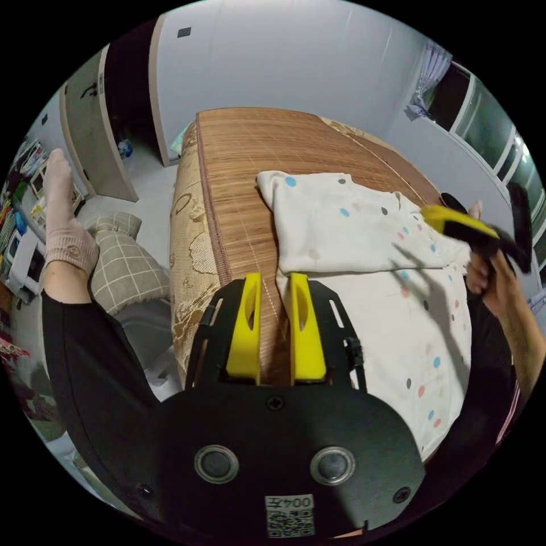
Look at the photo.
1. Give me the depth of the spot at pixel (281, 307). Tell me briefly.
Around 9.4 in.
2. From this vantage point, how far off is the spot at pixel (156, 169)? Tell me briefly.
Approximately 59.6 in.
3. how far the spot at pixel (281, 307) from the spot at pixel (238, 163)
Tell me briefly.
Somewhere around 16.8 in.
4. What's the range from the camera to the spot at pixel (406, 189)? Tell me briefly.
Roughly 23.2 in.
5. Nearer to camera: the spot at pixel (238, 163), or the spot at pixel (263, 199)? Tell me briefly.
The spot at pixel (263, 199) is nearer.
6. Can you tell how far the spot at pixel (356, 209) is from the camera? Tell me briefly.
Around 14.7 in.
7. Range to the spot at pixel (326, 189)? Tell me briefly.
15.0 in, roughly.
